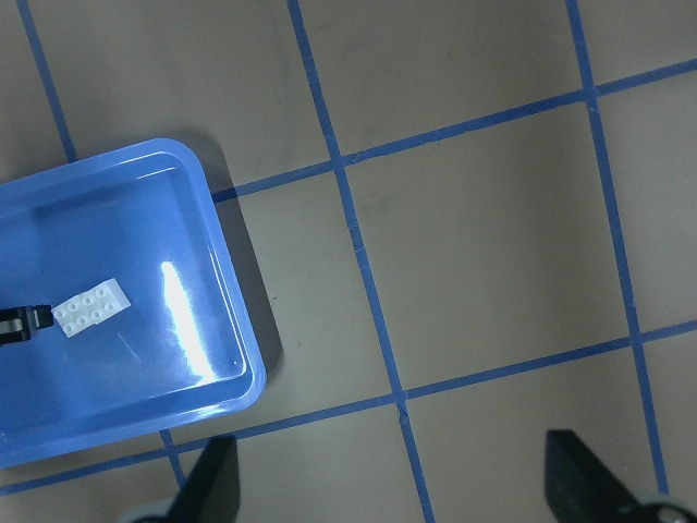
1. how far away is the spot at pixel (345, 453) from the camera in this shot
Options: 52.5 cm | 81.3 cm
52.5 cm
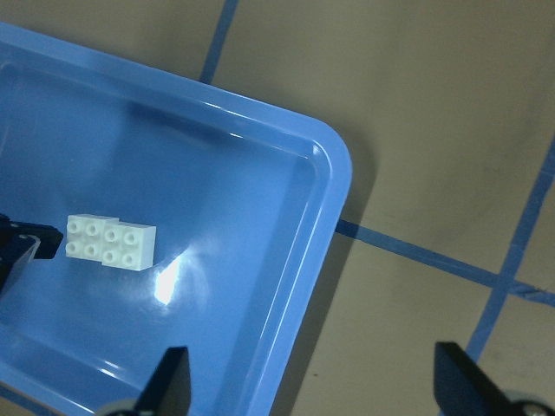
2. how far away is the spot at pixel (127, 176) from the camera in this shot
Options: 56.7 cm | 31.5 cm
31.5 cm
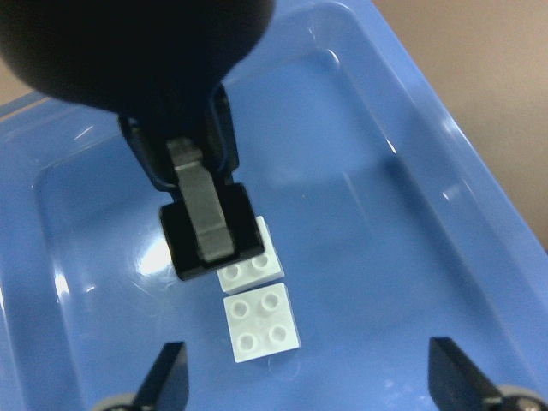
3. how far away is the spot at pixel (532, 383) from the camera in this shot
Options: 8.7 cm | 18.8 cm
18.8 cm
